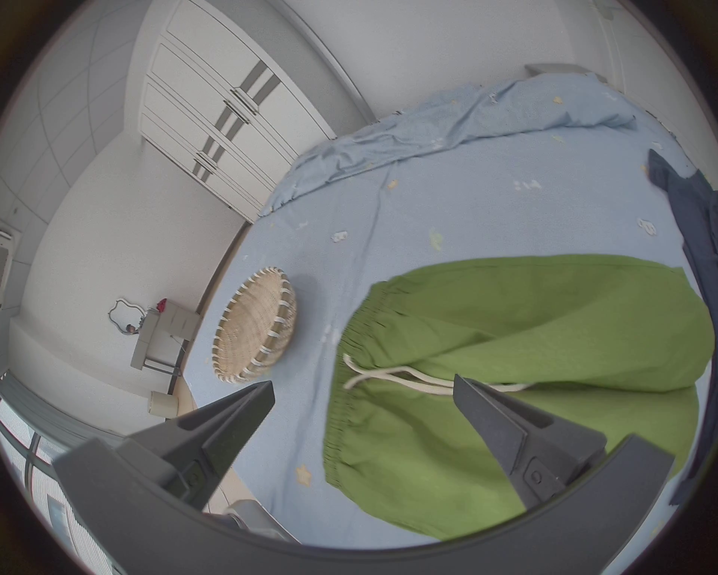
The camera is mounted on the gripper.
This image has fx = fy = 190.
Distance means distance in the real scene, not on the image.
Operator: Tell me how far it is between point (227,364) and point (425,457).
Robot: About 44.6 centimetres.
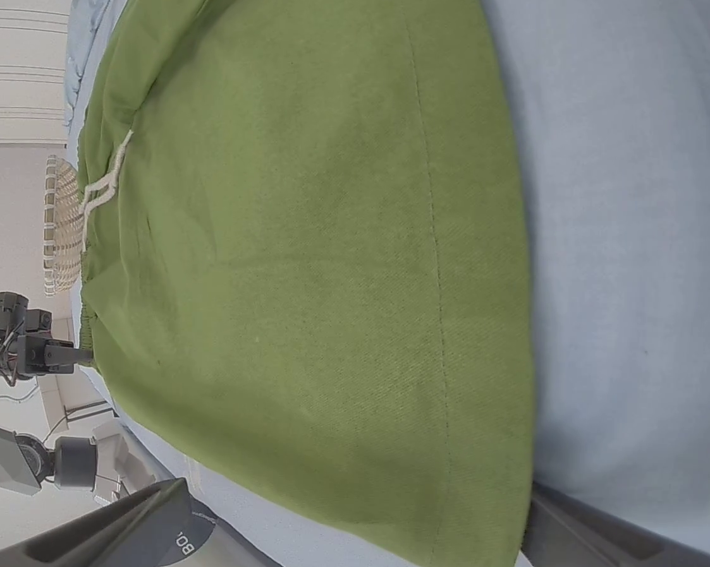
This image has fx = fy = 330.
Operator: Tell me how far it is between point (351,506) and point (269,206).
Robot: About 10.7 centimetres.
